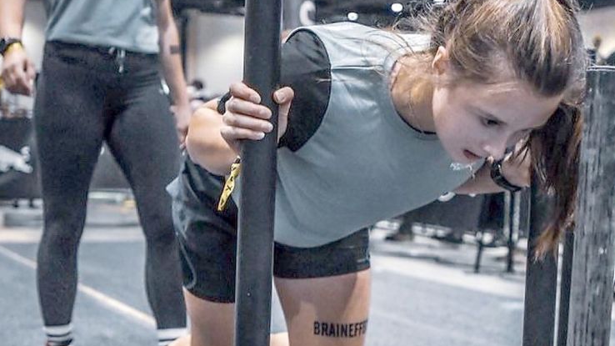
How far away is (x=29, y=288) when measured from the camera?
376cm

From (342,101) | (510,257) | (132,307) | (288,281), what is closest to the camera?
(342,101)

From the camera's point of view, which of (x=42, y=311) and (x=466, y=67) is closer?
(x=466, y=67)

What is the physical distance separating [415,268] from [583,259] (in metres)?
4.39

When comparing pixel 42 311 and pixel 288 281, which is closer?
pixel 288 281

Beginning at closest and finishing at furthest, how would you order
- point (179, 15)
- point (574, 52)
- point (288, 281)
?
point (574, 52) → point (288, 281) → point (179, 15)

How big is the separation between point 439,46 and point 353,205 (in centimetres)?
33

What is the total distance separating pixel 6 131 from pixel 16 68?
5027 mm

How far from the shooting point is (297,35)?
1276 millimetres

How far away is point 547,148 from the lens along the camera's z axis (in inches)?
44.5

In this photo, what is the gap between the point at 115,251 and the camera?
5286 millimetres

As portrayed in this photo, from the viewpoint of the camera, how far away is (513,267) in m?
5.22

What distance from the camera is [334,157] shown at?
1.29 m

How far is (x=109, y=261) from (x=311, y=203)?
3.58 m

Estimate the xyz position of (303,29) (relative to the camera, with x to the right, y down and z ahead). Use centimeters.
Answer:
(-1, -20, 129)

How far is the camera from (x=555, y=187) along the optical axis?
109 cm

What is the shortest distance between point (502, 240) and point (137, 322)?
3155 millimetres

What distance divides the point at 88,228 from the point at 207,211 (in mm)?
5652

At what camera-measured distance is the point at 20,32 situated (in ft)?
6.55

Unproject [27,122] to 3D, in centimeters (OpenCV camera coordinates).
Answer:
(-204, -37, 669)

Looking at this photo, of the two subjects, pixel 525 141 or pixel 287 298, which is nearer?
pixel 525 141

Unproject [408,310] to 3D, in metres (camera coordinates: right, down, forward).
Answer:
(0.40, 0.54, 3.54)

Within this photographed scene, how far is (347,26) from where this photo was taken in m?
1.36
